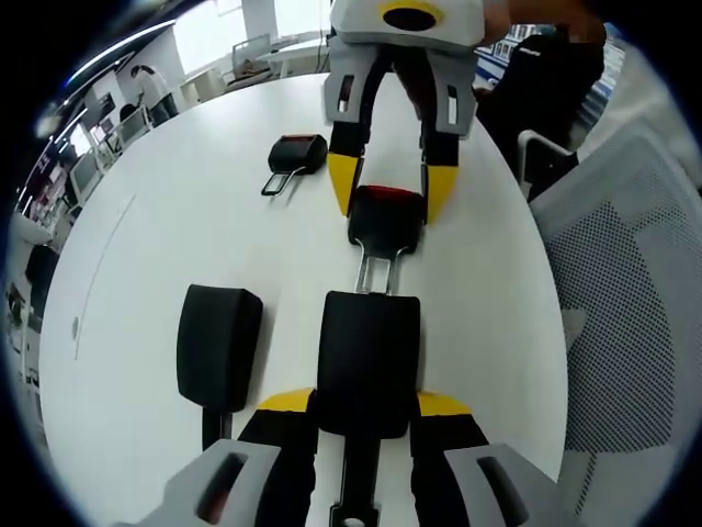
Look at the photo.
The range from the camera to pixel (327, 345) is 107 millimetres.
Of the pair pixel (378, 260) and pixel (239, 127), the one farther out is pixel (239, 127).
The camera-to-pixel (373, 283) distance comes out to 151 millimetres.
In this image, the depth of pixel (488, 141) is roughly 244 millimetres.
